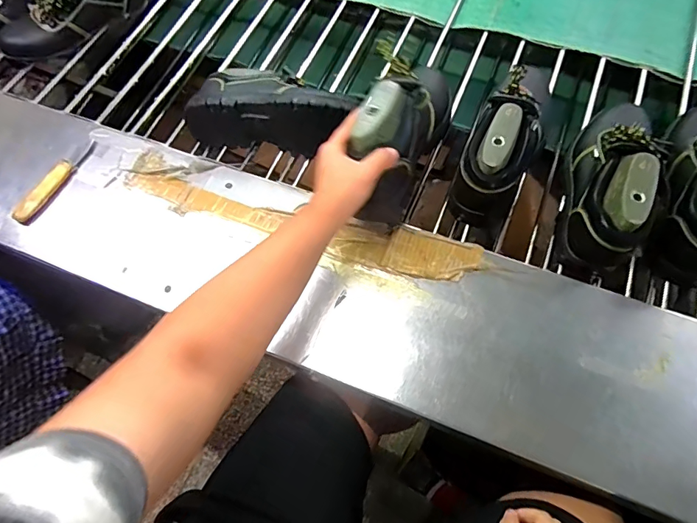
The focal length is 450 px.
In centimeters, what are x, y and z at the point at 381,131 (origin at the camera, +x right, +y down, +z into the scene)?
(3.9, -15.3, 53.5)

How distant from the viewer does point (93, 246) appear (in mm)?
663

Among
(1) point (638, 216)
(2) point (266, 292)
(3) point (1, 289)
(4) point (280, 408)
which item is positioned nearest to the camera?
(2) point (266, 292)

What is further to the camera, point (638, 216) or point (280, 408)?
point (280, 408)

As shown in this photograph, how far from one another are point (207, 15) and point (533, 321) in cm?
91.4

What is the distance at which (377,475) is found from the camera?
48.12 inches

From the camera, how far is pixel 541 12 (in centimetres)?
89.8

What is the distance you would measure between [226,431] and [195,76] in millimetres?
691

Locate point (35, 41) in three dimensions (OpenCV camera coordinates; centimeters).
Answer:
(-58.7, -41.3, 85.2)

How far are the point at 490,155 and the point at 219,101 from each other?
0.411 m

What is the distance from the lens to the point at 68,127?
78.4 centimetres

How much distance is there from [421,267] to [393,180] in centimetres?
12.5

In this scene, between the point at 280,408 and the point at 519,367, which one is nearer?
the point at 519,367

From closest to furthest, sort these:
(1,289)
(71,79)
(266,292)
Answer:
(266,292), (1,289), (71,79)

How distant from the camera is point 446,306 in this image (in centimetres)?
59.7

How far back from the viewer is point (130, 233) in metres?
0.667

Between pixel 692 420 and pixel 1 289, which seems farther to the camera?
pixel 1 289

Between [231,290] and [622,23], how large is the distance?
0.921 meters

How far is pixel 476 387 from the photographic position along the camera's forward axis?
1.825ft

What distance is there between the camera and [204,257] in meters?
0.655

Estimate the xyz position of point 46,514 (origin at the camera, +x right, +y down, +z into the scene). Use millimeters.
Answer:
(-153, 128, 229)

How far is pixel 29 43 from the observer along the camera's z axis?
844mm

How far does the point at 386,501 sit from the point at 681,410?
85.9 centimetres
